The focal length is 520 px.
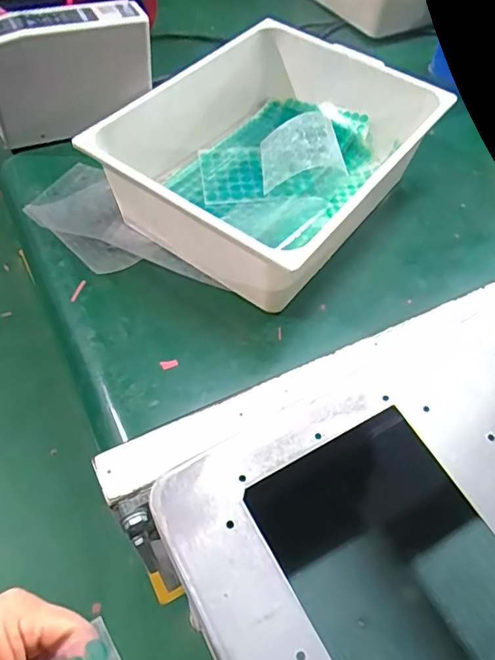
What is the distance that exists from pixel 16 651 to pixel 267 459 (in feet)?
0.56

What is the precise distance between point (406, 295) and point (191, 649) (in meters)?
0.84

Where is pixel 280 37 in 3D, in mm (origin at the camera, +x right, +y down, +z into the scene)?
(45, -401, 710)

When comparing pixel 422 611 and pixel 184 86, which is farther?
pixel 184 86

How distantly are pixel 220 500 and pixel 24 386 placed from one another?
3.958 ft

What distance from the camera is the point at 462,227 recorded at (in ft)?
2.18

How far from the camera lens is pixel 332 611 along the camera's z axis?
41.7 centimetres

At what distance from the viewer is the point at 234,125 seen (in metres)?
0.75

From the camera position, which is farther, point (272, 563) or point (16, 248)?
point (16, 248)

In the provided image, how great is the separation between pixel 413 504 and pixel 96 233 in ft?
1.48

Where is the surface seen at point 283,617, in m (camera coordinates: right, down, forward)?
(0.020, 0.164, 0.296)

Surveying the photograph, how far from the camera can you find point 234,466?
1.112 ft

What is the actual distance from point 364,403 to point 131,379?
247 millimetres

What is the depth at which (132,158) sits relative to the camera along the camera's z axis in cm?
61.0

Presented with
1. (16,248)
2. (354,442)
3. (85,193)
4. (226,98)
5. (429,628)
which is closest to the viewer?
(429,628)

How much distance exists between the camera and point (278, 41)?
71.5 centimetres

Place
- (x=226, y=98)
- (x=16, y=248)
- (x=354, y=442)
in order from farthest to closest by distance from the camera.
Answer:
(x=16, y=248), (x=226, y=98), (x=354, y=442)

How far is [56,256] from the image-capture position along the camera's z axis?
23.44 inches

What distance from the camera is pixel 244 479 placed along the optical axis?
336 millimetres

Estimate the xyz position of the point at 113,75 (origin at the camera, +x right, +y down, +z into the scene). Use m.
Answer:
(-0.233, -0.444, 0.905)

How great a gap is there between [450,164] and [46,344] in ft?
3.52

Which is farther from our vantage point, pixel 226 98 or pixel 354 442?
pixel 226 98

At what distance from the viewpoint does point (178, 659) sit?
1010 millimetres
